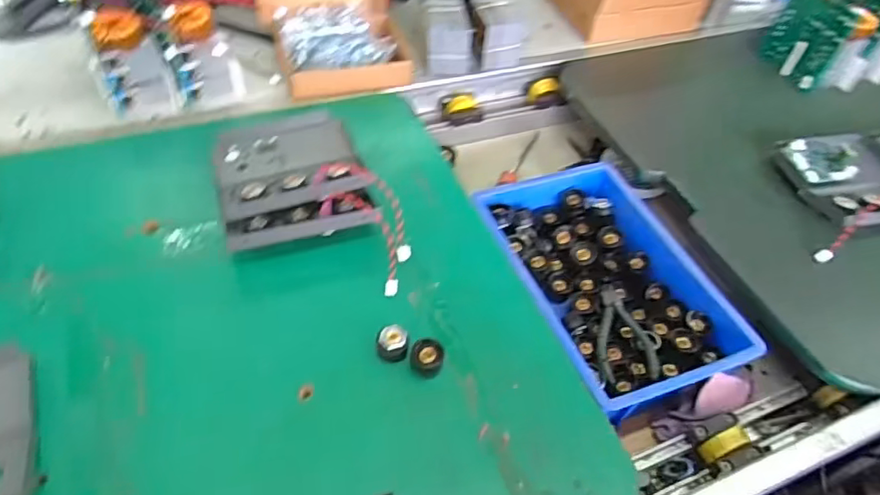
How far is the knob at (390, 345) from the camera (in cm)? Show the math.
Endpoints: (392, 324), (392, 362)
Physical size ~ 3.5 cm
Size in pixels = 362 - 324 = 38 px
Focal length ~ 580 px
Distance = focal length * physical size / size in pixels = 580 * 3.5 / 38 = 53.4 cm
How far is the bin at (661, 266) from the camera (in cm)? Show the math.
Endpoints: (551, 173), (686, 388)
Physical size ~ 29.0 cm
Size in pixels = sqrt((686 - 551)**2 + (388 - 173)**2) = 254 px
Distance = focal length * physical size / size in pixels = 580 * 29.0 / 254 = 66.2 cm
